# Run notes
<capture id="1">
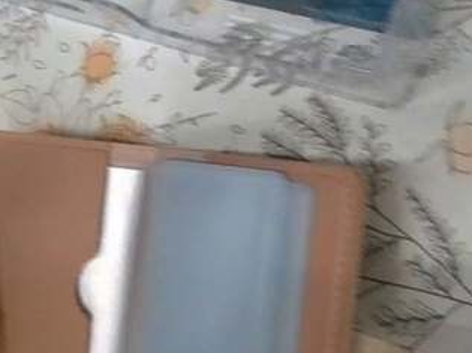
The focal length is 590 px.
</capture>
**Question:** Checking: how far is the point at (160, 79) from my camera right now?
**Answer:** 0.210 meters

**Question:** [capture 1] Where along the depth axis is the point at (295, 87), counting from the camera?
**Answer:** 0.186 meters

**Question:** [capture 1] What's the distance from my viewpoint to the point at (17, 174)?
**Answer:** 0.212 meters

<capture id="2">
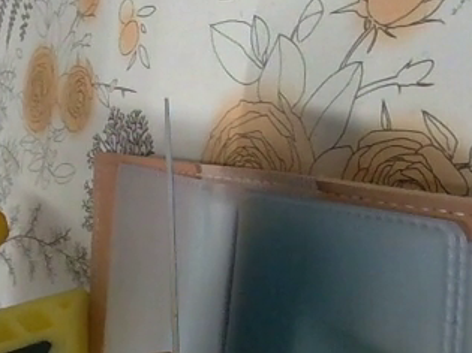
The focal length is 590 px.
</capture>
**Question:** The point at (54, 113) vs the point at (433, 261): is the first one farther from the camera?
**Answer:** yes

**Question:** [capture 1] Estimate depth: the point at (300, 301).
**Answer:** 0.166 meters

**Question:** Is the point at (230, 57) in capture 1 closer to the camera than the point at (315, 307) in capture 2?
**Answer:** no

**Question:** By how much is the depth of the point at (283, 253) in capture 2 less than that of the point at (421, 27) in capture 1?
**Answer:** 0.053 meters

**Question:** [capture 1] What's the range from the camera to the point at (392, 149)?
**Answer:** 0.172 meters

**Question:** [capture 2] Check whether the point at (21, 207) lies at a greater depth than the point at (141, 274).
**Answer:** yes

